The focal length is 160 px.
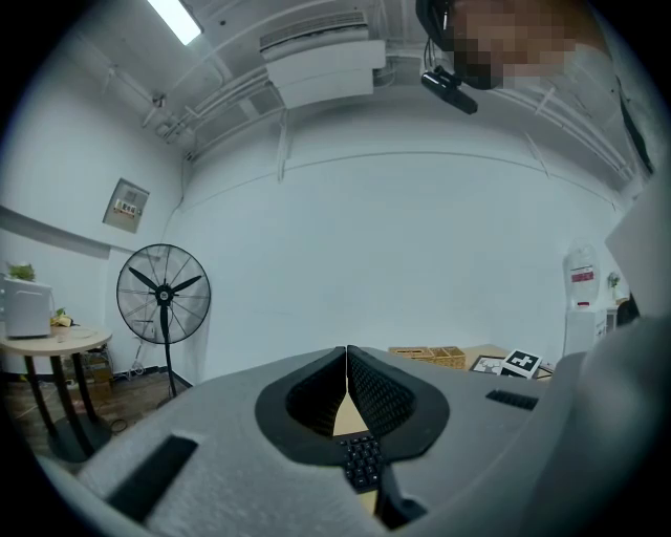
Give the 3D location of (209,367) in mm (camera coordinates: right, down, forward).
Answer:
(-1133, 862, 1012)

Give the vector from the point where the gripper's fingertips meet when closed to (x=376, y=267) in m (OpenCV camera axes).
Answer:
(0.205, -0.057, 0.780)

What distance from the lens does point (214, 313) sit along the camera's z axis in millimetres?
1074

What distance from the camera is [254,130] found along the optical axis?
1398mm

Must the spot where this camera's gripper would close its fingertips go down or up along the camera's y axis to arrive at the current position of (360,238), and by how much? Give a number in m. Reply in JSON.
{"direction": "up", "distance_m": 0.234}

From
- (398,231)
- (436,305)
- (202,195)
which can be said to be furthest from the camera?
(202,195)

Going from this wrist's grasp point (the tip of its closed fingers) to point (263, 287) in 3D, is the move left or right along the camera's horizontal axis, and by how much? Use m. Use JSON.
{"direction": "left", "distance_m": 0.522}

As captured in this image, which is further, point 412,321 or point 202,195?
point 202,195

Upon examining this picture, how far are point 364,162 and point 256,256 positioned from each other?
1046 mm

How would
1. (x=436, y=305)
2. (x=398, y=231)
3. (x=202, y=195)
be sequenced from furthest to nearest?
(x=202, y=195) → (x=398, y=231) → (x=436, y=305)

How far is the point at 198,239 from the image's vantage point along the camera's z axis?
1253 mm

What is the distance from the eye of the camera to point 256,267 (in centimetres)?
104.9

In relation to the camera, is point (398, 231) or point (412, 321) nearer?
point (412, 321)

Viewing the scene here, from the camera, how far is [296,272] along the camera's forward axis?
98.2cm

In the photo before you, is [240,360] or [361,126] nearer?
[240,360]

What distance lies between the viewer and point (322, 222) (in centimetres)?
100.4

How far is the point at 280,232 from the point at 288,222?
0.09m

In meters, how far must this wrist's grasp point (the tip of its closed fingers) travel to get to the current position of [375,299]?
0.79

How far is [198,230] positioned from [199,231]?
30 millimetres

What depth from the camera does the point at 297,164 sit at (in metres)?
1.15

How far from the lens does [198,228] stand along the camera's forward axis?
1.28 meters

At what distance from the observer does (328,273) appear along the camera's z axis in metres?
0.94

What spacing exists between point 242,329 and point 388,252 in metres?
1.12

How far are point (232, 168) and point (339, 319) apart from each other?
1.83m

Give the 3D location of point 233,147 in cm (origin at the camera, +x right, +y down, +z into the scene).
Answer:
(-127.8, -146.2, 141.7)

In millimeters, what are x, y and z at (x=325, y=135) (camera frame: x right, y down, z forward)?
(-125, -1193, 1175)

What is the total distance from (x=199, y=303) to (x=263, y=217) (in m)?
0.88
